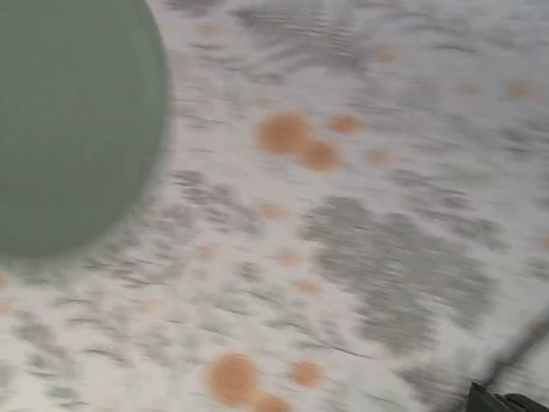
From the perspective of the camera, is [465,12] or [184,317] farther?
[465,12]

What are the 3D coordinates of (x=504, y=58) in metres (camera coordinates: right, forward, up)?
(0.198, 0.528, 0.128)

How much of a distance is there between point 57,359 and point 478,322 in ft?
1.078

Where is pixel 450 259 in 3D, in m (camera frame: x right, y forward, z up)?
(0.132, 0.451, -0.041)

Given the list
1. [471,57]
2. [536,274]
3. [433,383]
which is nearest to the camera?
[433,383]

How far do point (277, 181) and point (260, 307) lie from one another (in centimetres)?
11.3

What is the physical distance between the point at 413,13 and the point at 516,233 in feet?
0.775

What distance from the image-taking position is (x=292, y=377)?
1.385 feet

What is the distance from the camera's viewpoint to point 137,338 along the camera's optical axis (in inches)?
17.62

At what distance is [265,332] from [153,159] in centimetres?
35.1

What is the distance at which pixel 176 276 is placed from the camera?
0.468 meters

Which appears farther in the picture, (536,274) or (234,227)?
(234,227)

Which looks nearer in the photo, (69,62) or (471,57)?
(69,62)

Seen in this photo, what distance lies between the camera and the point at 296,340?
434 mm

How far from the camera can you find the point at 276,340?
43.6cm

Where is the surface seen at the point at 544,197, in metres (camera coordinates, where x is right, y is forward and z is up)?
(0.205, 0.466, 0.006)

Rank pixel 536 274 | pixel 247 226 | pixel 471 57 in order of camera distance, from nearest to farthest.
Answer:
pixel 536 274 → pixel 247 226 → pixel 471 57

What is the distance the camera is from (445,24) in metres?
0.553

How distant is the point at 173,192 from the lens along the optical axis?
50.5 cm

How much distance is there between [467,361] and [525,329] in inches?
1.86

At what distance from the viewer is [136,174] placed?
0.339 feet

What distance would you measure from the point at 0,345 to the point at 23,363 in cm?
2.9

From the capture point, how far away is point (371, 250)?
461 millimetres
